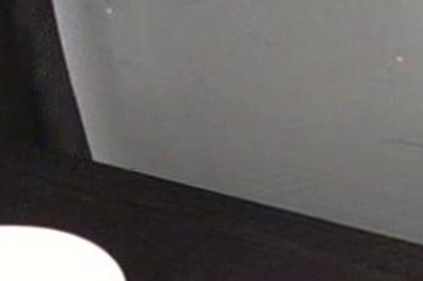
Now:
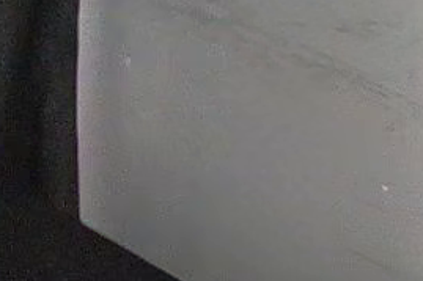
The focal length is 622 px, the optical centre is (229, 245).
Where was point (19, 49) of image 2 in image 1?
out of view
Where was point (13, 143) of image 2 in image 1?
[16, 120]
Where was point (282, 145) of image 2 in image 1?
[281, 45]
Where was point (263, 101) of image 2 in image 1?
[251, 4]
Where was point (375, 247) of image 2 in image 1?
[404, 126]
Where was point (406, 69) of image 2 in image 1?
out of view
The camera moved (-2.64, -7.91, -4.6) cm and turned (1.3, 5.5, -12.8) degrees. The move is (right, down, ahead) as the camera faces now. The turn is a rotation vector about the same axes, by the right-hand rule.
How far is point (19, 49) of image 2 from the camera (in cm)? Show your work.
Match in image 1: out of view, so can't triangulate
Depth by eye ≈ 82.7 cm
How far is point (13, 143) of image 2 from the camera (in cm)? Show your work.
Match in image 1: (16, 120)
Lens distortion: small
Without the rotation = (16, 120) rotated by (-1.3, -5.5, 12.8) degrees = (-18, 78)
Parallax in y = 78 - 143 = -65 px
Pixels from centre = 78 - 245 = -167 px
Depth = (focal length × move down - pixels from centre × move ahead) / parallax = (622 × (-7.91) - (-167) × (-4.6)) / (-65) = (-4920.02 - 768.2) / (-65) = -5688.22 / (-65) = 87.5 cm
